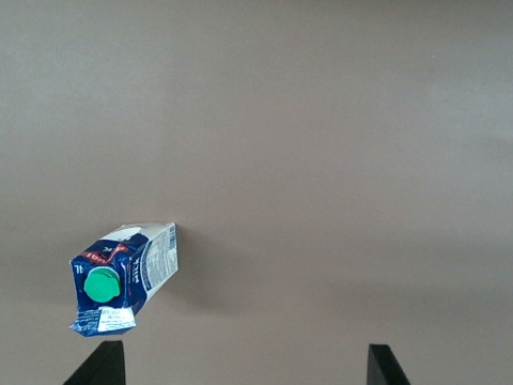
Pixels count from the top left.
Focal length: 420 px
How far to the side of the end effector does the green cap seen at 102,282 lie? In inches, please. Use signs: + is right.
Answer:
-6.0
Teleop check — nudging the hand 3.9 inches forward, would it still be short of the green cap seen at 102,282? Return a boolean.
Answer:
True
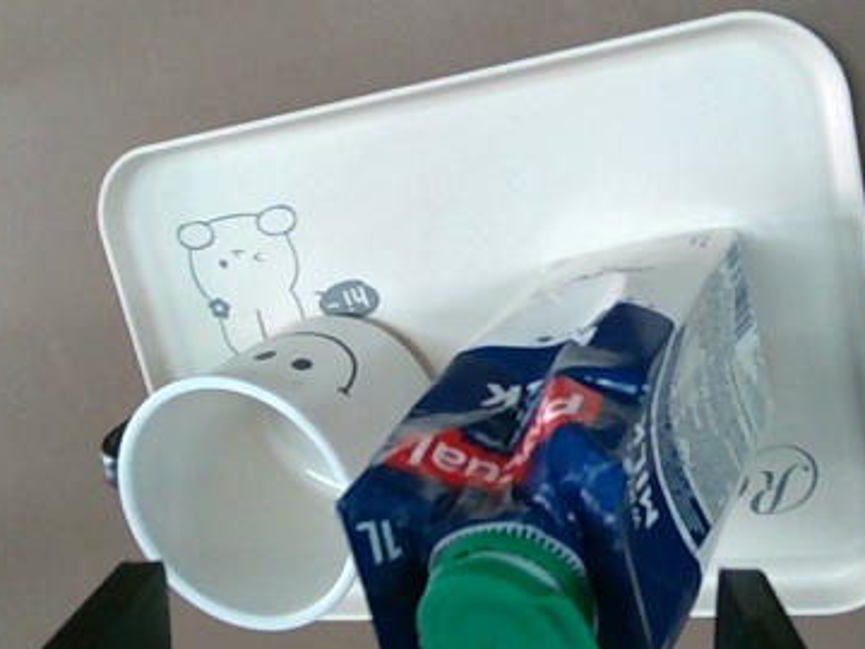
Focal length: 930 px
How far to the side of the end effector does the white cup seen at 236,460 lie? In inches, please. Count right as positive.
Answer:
-4.0
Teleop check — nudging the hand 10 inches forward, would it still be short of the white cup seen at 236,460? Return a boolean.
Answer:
False
